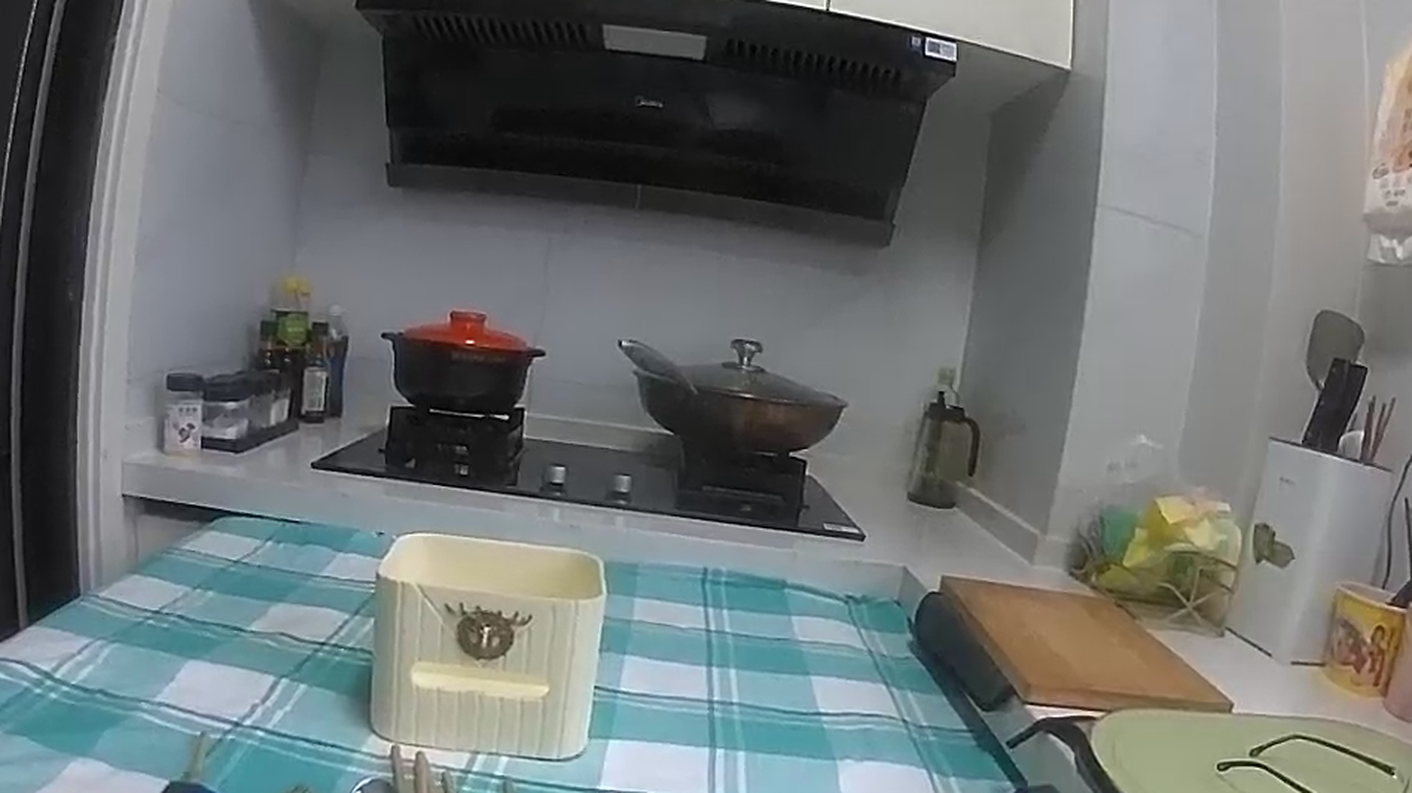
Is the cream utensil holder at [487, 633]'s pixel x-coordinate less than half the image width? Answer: Yes
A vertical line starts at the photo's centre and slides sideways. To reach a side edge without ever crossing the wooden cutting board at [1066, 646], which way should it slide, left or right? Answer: Left
